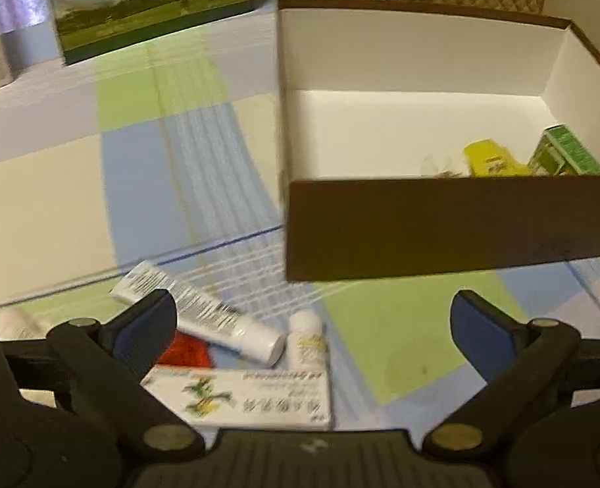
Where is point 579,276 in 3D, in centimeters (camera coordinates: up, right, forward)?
(-3.7, 25.8, 40.3)

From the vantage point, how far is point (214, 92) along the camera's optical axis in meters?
0.521

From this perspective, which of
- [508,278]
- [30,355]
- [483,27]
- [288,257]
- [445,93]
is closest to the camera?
[30,355]

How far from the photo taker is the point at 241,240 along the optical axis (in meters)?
0.413

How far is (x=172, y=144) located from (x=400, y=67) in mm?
259

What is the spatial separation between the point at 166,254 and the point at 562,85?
47.8cm

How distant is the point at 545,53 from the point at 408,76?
0.568ft

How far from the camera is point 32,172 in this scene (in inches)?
17.20

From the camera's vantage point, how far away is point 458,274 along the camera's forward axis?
1.319ft

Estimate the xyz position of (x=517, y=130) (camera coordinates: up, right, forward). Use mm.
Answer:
(125, 250, 513)

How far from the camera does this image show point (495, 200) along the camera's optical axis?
0.323 m

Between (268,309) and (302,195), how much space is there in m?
0.112

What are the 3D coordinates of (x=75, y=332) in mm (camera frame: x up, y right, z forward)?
(-20, -47, 95)

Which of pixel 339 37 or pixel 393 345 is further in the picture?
pixel 339 37

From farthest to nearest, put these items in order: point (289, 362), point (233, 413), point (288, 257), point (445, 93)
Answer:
point (445, 93) → point (288, 257) → point (289, 362) → point (233, 413)

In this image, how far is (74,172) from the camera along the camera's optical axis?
442 mm

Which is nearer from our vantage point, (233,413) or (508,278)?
(233,413)

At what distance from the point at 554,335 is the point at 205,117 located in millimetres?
458

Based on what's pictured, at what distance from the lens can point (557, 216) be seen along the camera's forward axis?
1.142 ft

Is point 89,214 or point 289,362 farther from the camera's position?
point 89,214

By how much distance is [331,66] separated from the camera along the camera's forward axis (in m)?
0.504

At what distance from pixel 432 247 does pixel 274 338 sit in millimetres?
138

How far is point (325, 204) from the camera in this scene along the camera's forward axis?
313 mm
